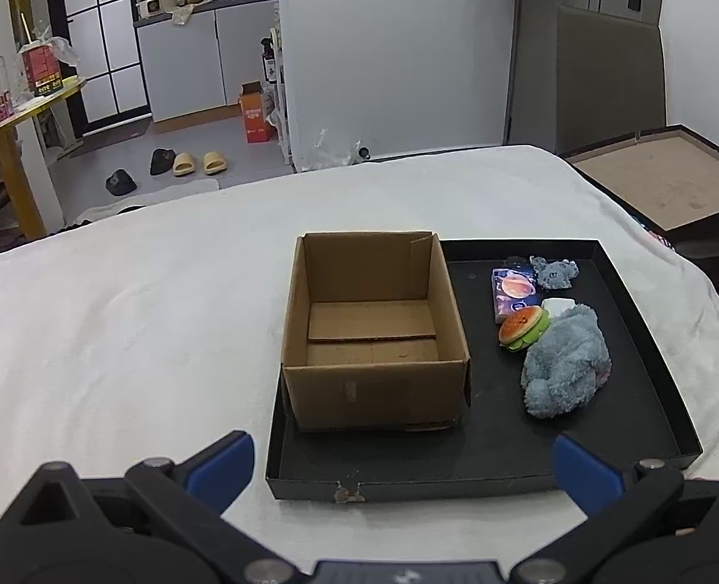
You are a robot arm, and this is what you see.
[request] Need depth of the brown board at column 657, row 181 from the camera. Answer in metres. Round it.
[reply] 0.80 metres.
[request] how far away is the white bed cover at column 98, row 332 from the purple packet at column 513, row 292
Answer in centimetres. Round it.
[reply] 54 centimetres.
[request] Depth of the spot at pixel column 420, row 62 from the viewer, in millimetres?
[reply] 1673 millimetres.
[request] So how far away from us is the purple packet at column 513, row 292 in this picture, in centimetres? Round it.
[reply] 52 centimetres.
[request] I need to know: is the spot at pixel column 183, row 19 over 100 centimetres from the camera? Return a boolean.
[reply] True
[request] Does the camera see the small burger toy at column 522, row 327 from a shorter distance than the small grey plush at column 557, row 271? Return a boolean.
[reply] True
